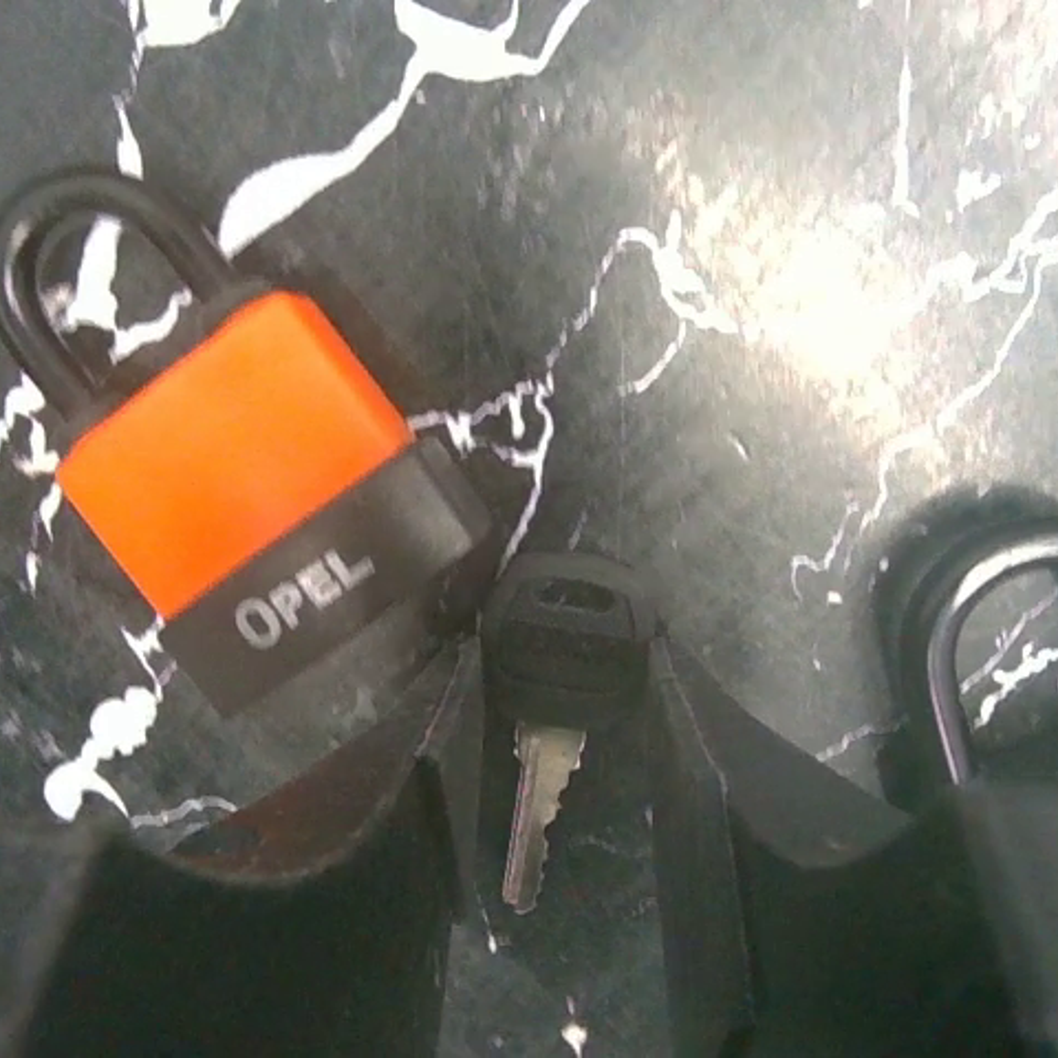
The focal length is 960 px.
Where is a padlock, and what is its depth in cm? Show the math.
Pixel: (278, 512)
Edges: (56, 174), (360, 630)
Span in the image = sqrt((360 - 56)^2 + (630 - 174)^2) = 548 px
Actual span ≈ 7.2 cm
Distance = focal length * actual span / span in the image = 960 * 7.2 / 548 = 12.6 cm
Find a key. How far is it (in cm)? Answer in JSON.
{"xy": [569, 616], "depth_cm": 14.5}
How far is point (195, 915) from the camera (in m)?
0.04
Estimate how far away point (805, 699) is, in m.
0.16
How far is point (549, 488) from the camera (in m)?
0.14
